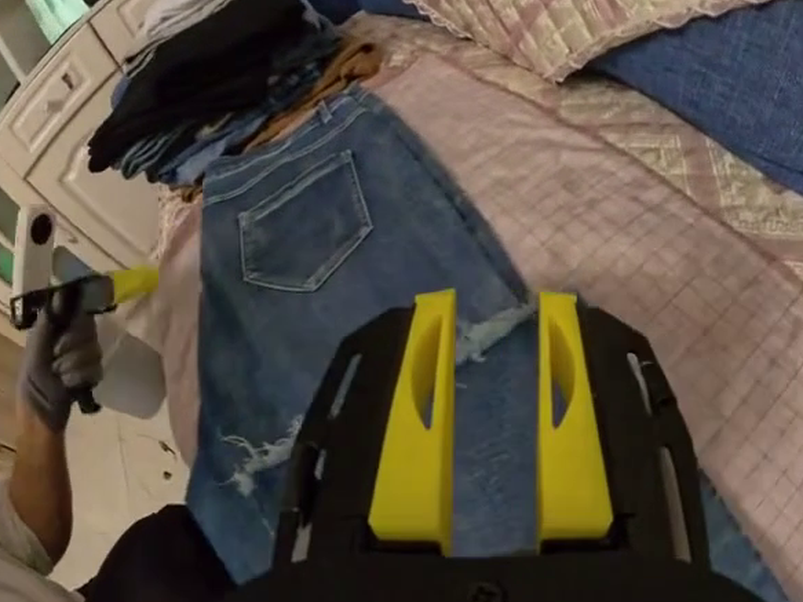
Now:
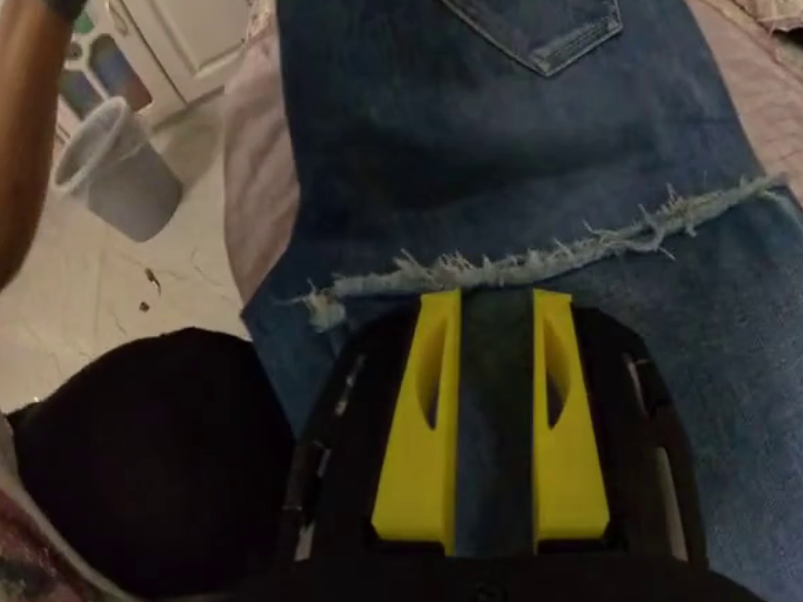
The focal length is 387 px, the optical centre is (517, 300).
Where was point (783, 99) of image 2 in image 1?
[549, 175]
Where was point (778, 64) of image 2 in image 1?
[561, 122]
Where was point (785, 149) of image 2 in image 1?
[535, 242]
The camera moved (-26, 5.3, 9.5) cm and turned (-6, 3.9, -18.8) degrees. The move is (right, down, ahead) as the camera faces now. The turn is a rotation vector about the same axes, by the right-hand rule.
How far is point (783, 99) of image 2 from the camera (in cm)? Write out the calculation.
Match in image 1: (549, 175)
Lens distortion: too large to triangulate
Depth by eye ~ 37.3 cm
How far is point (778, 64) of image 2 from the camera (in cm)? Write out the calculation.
Match in image 1: (561, 122)
Lens distortion: too large to triangulate
Depth by eye ~ 41.8 cm
